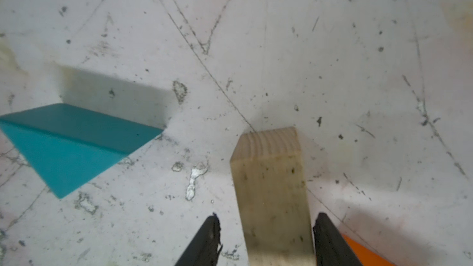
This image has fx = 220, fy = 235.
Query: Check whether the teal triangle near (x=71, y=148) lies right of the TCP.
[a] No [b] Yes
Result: a
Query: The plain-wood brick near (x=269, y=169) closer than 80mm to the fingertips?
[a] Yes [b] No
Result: a
